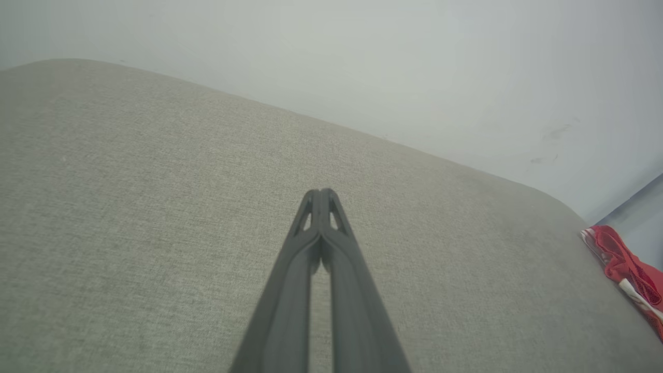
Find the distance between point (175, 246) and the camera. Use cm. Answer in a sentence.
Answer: The depth is 18.8 cm.
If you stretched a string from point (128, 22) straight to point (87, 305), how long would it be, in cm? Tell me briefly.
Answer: Estimated: 61.7 cm.
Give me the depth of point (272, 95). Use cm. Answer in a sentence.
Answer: That's 61.8 cm.
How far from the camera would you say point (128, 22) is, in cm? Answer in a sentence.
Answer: Point (128, 22) sits about 51.7 cm away.
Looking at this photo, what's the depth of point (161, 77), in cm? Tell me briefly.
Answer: Estimated at 41.1 cm.
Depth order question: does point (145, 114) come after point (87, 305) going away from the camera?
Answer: yes
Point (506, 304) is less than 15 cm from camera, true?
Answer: no
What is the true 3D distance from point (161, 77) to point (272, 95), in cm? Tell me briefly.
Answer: Around 24.9 cm, point to point.
